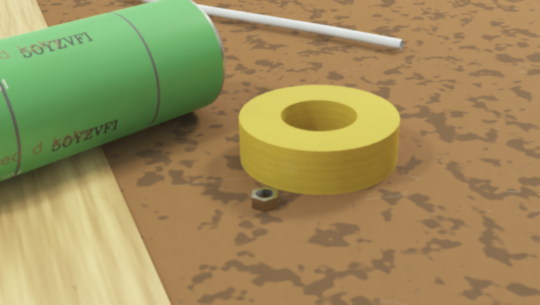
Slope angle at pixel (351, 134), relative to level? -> Approx. 0°
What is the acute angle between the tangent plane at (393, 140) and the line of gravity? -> Approx. 0°
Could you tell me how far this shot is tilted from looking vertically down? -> Approx. 63°
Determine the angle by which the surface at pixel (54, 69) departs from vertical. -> Approx. 43°
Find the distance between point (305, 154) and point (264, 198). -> Approx. 2 centimeters
